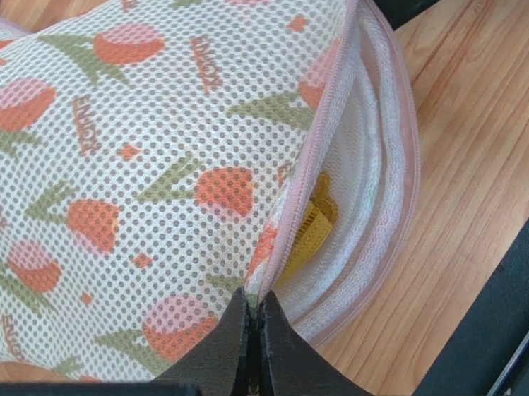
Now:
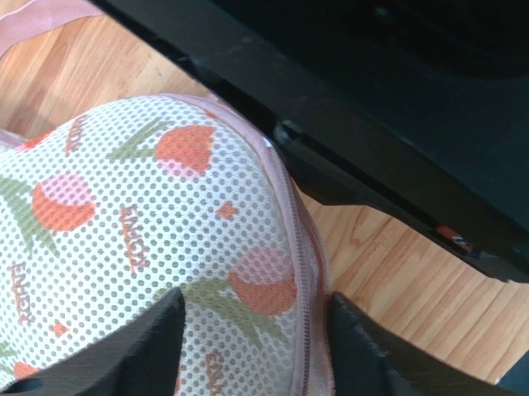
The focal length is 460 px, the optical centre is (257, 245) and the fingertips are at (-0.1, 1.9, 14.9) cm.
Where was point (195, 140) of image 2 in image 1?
out of view
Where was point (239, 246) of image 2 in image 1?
[309, 54]
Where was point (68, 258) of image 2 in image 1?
[138, 83]
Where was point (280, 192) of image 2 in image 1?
out of view
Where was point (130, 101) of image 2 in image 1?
out of view
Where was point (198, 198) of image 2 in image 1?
[268, 17]
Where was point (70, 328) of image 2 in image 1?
[141, 150]
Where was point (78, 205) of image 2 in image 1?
[145, 43]
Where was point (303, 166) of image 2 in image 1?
out of view
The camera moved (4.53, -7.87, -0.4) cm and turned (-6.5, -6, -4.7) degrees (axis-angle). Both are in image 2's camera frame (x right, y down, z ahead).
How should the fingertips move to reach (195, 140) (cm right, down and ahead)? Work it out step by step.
Match in image 1: out of view, so can't triangulate
Depth ≈ 15.1 cm
Right of the camera = (x - centre x) × depth / focal length = (195 - 257) × 15.1 / 460 = -2.0 cm
Down from the camera = (y - centre y) × depth / focal length = (140 - 245) × 15.1 / 460 = -3.4 cm
From the fingertips = (right, down, depth) - fingertips = (-2.0, -3.4, 15.1) - (-0.1, 1.9, 14.9) = (-1.9, -5.3, 0.2) cm
Is that point where the fingertips would close? no
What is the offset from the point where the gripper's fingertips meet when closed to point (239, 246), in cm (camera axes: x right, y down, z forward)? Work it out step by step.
Match in image 1: (309, 54)
Lens distortion: small
Corrected for the turn = (309, 54) rotated by (6.5, 6, 4.7) degrees = (382, -8)
Shift in y = -8 - 246 = -254 px
Pixels from centre = -8 - 245 = -253 px
Depth = (focal length × move down - pixels from centre × move ahead) / shift = (460 × (-7.87) - (-253) × (-0.4)) / (-254) = (-3620.2 - 101.2) / (-254) = -3721.4 / (-254) = 14.7 cm
Right of the camera = (x - centre x) × depth / focal length = (239 - 257) × 14.7 / 460 = -0.6 cm
Down from the camera = (y - centre y) × depth / focal length = (246 - 245) × 14.7 / 460 = 0.0 cm
From the fingertips = (right, down, depth) - fingertips = (-0.6, 0.0, 14.7) - (-0.1, 1.9, 14.9) = (-0.5, -1.9, -0.2) cm
Is that point where the fingertips would close? maybe
